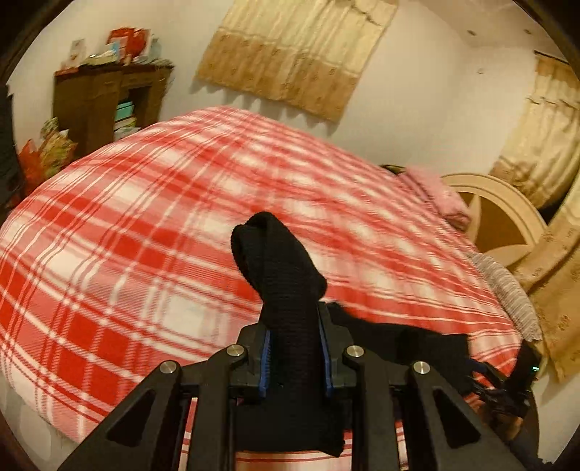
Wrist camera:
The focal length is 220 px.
(1) Is it more than 400 centimetres from the camera to pixel [430, 104]?
Solution: no
(2) the depth at pixel [347, 120]?
Solution: 196.6 centimetres
(3) what is distance between pixel [430, 104] and pixel [347, 120]
Solution: 102.6 centimetres
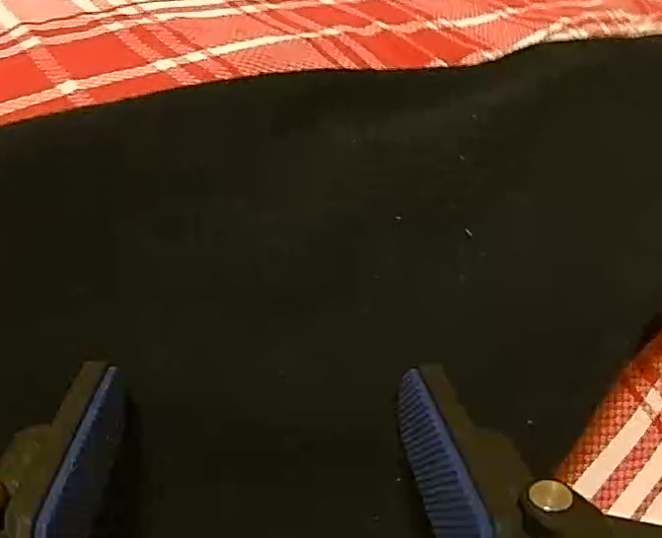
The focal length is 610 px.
(4) Is it more than 40 centimetres from the camera to pixel [246, 71]?
Solution: no
(5) the depth at pixel [315, 220]?
Solution: 16.1 centimetres
(6) what is distance between pixel [85, 109] and pixel [246, 71]
Solution: 8.0 centimetres
